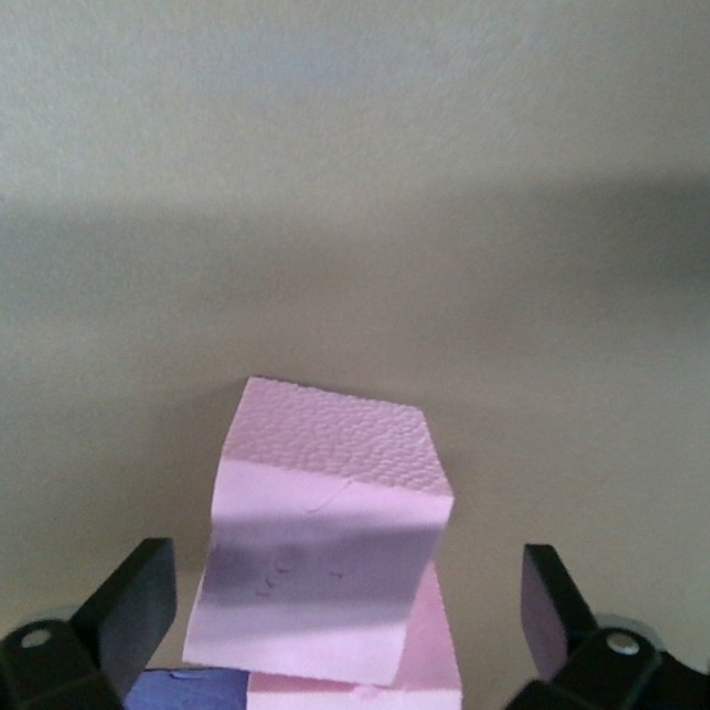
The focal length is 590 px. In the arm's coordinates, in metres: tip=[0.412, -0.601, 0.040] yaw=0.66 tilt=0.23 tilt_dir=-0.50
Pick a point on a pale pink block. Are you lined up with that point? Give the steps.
Pale pink block: at (329, 535)
Where the gripper would land: (350, 574)
Gap right in the picture ≈ -0.005 m
Gap up in the picture ≈ 0.021 m
Picture right, in the arm's axes = (cos(yaw), sin(yaw)) = (cos(0.66), sin(0.66)) = (0.790, 0.613)
Picture up, in the arm's axes = (-sin(yaw), cos(yaw)) = (-0.613, 0.790)
Move = gap right × picture right + gap up × picture up = -0.005 × (0.790, 0.613) + 0.021 × (-0.613, 0.790) = (-0.017, 0.014) m
Target = tip + move = (0.412, -0.601) + (-0.017, 0.014) = (0.395, -0.587) m
Length of the move = √((-0.017)² + 0.014²) = 0.022 m
Lined up (within 0.02 m)? 0.022 ≥ 0.02, so no
